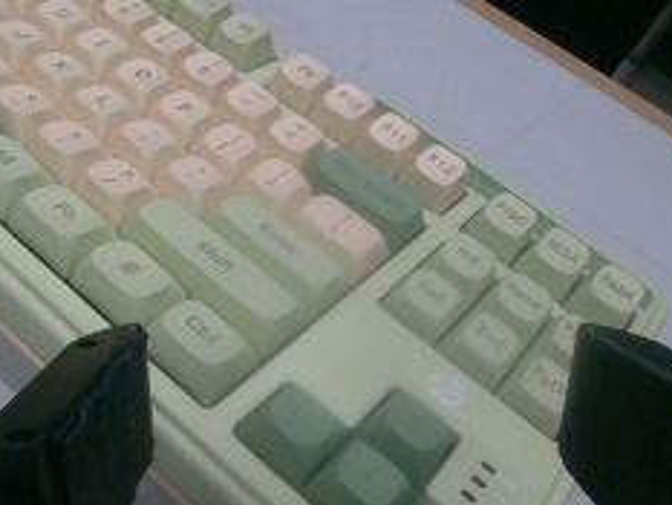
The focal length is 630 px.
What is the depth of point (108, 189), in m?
0.158
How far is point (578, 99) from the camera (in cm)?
36.8
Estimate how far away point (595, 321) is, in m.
0.185
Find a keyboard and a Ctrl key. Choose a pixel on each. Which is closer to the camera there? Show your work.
Keyboard: pixel (136, 168), depth ≈ 17.3 cm
Ctrl key: pixel (203, 353), depth ≈ 13.7 cm
Depths: 13.7 < 17.3
Answer: Ctrl key
